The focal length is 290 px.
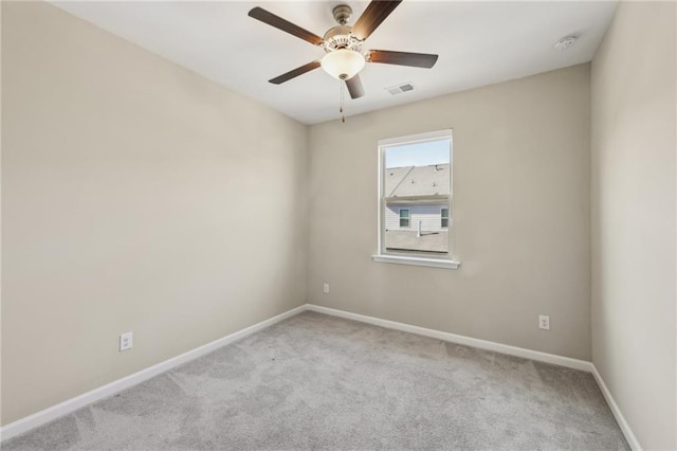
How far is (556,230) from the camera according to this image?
2615mm

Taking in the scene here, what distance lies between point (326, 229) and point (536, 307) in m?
2.55

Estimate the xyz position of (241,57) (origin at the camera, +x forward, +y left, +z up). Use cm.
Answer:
(246, 82, 143)

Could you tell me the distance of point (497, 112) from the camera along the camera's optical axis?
9.46 ft

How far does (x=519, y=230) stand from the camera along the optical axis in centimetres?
278

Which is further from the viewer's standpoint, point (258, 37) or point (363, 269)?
point (363, 269)

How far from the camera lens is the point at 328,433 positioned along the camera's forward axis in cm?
178

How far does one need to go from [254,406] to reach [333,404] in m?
0.56

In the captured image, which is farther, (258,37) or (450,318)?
(450,318)

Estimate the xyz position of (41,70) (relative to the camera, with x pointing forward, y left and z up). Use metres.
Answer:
(1.84, 1.89, 0.99)

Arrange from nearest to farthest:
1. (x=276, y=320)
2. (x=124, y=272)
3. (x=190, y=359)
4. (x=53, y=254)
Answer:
(x=53, y=254) → (x=124, y=272) → (x=190, y=359) → (x=276, y=320)

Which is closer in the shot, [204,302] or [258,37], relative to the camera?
[258,37]

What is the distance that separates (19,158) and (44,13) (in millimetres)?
954

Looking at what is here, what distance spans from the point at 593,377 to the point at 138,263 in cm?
385

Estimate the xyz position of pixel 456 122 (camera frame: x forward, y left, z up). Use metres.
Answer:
(3.10, -1.27, 1.11)

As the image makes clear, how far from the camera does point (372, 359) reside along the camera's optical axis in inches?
107

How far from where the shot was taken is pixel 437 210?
3.36 m

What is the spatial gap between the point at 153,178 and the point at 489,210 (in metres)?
3.14

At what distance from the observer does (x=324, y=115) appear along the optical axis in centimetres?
384

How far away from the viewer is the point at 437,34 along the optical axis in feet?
7.00

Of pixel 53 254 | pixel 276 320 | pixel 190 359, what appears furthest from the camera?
pixel 276 320

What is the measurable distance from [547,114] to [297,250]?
10.4ft

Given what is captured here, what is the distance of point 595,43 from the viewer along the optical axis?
2.23 metres
